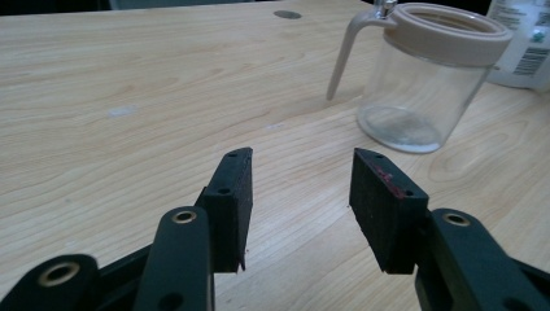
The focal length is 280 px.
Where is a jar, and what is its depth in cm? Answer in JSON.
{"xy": [420, 83], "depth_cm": 19.4}
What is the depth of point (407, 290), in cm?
14.2
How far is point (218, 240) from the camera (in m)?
0.077
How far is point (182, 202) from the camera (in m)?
0.169
